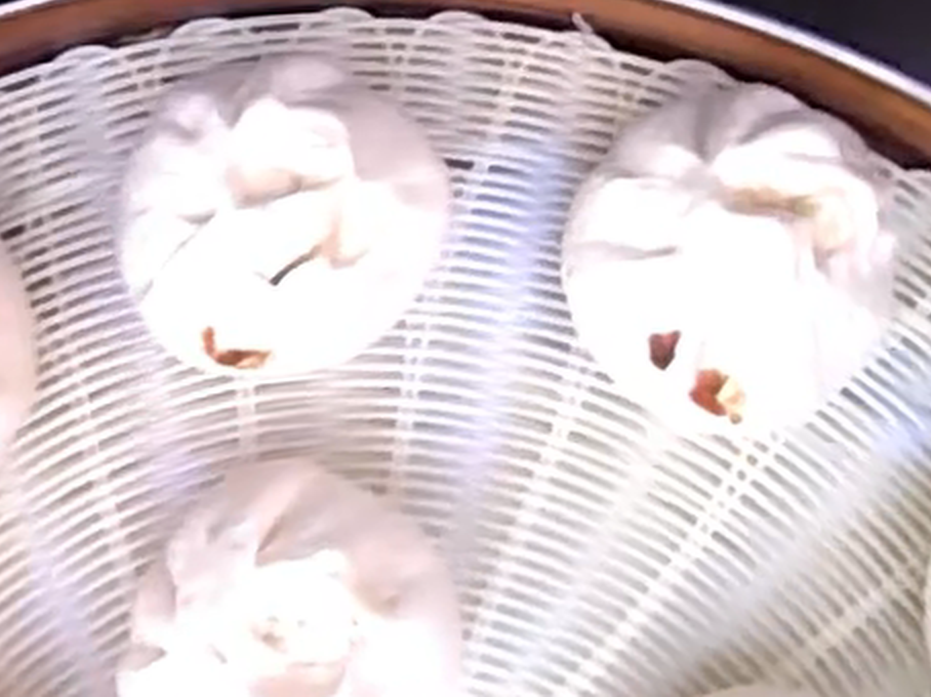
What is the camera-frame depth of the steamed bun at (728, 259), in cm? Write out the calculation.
Opposite edges: (728, 81), (728, 435)
True size across the line of sight ≈ 7.6 cm
Apparent size = 435 - 81 = 354 px
Focal length ≈ 1340 px
Depth = focal length · true size / apparent size = 1340 · 7.6 / 354 = 28.8 cm
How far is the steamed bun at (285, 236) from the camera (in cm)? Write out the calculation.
Opposite edges: (118, 215), (451, 215)
True size across the line of sight ≈ 7.3 cm
Apparent size = 451 - 118 = 333 px
Depth = focal length · true size / apparent size = 1340 · 7.3 / 333 = 29.4 cm
